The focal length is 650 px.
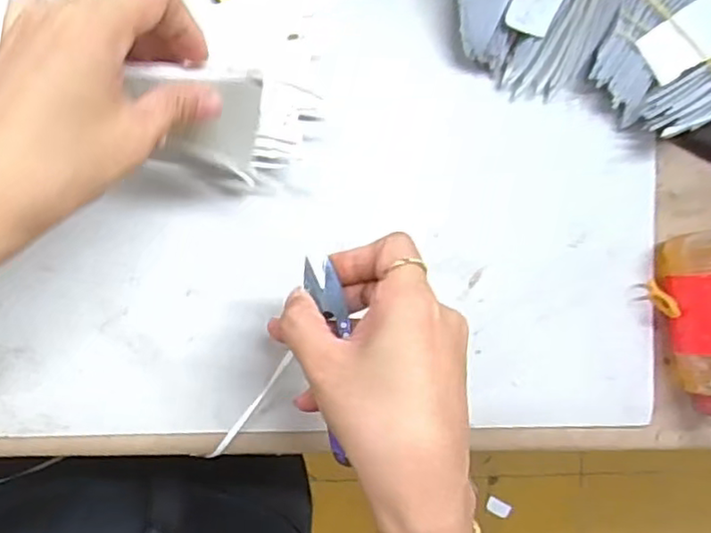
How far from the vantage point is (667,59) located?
443 mm

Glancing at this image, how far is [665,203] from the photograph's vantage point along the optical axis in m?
0.488

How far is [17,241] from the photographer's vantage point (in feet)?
0.744

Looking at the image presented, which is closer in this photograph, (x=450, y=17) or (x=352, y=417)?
(x=352, y=417)

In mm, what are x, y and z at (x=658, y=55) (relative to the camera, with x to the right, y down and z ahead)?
(168, -119, 442)

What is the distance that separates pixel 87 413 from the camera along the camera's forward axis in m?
0.337

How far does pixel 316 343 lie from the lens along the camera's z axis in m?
0.294

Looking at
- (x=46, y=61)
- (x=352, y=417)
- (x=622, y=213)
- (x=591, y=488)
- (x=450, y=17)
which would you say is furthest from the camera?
(x=591, y=488)

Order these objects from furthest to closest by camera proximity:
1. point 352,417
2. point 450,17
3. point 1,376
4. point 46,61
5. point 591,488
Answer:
point 591,488 > point 450,17 > point 1,376 > point 352,417 > point 46,61

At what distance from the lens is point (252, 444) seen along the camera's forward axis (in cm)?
37.3

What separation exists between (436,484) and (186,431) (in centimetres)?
15.7

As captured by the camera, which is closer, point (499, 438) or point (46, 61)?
point (46, 61)

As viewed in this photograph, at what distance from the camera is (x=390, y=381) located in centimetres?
27.6

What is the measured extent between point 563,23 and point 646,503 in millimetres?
1261

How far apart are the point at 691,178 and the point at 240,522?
0.378m

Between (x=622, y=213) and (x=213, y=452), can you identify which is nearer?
(x=213, y=452)

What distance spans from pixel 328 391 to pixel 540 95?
25.7 centimetres

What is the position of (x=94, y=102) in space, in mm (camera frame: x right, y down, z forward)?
(-96, -60, 230)

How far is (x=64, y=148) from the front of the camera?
0.226 meters

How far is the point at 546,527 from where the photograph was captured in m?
1.382

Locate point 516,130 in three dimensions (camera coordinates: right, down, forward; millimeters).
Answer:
(95, -83, 454)

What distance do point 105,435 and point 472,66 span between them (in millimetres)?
312

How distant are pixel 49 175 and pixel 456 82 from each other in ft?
0.923
